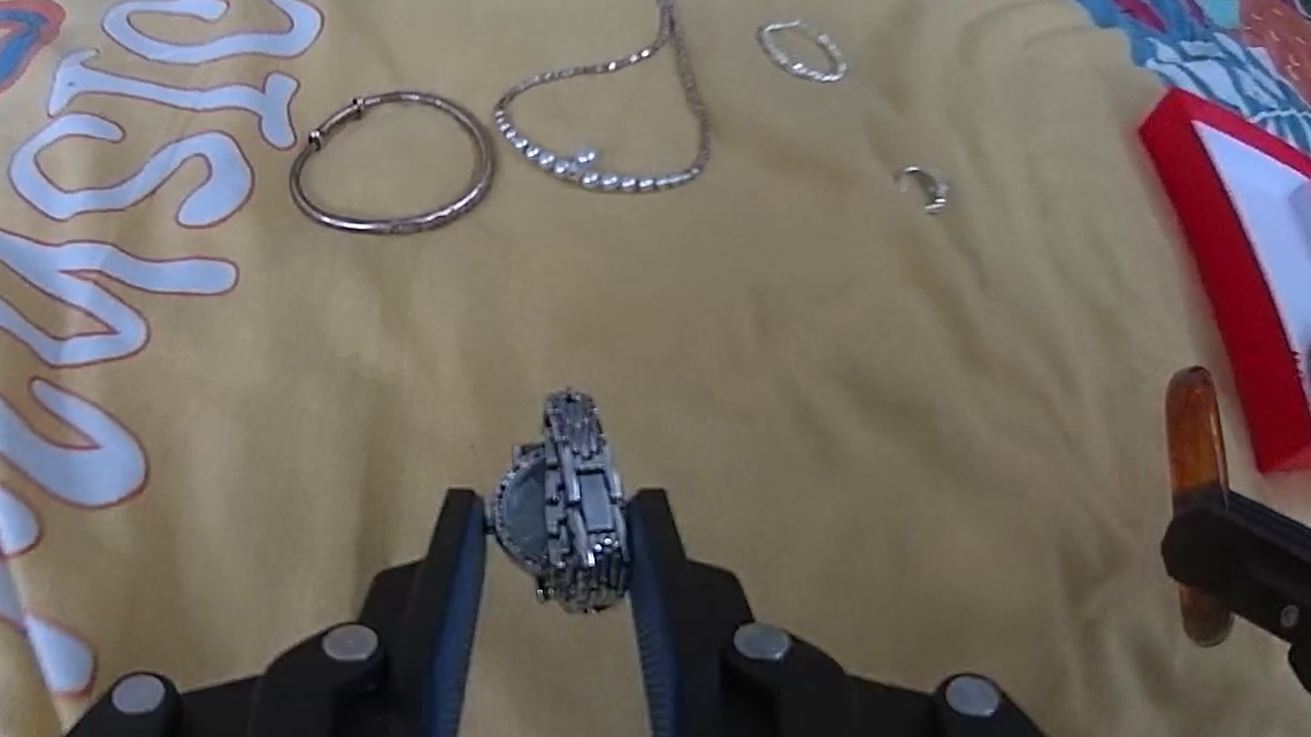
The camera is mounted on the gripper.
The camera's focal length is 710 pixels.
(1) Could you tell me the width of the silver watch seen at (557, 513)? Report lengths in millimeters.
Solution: About 22mm
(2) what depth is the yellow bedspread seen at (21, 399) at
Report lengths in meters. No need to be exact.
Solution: About 0.16m
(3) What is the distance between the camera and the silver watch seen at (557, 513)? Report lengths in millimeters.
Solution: About 115mm
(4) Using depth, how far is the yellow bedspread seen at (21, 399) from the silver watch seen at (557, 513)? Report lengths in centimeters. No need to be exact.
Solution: About 16cm
